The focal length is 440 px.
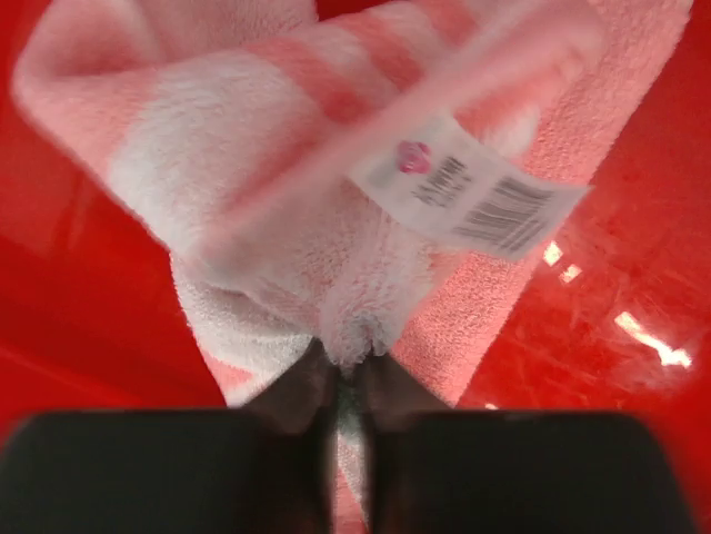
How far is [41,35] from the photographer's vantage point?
0.128 meters

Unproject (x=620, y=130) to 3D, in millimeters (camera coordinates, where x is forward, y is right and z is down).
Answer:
(140, 87, -45)

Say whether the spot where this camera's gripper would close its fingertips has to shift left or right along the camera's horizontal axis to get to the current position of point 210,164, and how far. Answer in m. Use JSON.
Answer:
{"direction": "left", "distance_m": 0.038}

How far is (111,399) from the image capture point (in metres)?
0.200

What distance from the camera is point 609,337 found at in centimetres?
17.5

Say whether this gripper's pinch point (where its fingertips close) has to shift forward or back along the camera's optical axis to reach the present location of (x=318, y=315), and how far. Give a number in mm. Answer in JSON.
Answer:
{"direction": "back", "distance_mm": 27}

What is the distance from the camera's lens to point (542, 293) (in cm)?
16.8

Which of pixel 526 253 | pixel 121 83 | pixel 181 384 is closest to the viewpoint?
pixel 121 83

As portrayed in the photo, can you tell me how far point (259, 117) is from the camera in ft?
0.397

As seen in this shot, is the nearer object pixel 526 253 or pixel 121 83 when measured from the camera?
pixel 121 83

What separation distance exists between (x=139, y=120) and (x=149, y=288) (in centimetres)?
8.1

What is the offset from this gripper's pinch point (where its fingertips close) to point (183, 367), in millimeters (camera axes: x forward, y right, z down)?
(45, -74, 24)

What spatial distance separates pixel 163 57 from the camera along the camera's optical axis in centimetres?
13.1

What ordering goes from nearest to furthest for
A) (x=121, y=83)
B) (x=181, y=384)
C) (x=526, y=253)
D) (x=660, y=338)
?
(x=121, y=83), (x=526, y=253), (x=660, y=338), (x=181, y=384)

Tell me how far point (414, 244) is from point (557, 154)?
5.6 centimetres

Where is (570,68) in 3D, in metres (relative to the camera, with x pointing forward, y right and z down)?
(0.127, 0.064, -0.059)

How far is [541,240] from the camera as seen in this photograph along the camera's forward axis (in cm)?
14.4

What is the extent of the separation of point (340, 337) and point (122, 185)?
7.6 cm

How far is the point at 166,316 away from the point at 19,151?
8.0 centimetres

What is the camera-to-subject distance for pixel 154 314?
18.3 cm

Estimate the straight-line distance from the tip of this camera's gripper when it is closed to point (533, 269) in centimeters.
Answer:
6.9

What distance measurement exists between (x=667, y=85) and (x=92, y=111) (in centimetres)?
17.4

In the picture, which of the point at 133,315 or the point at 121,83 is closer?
the point at 121,83

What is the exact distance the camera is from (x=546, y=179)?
0.136 m

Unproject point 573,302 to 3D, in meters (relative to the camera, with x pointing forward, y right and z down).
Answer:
(0.169, 0.086, 0.013)

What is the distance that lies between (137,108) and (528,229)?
122 millimetres
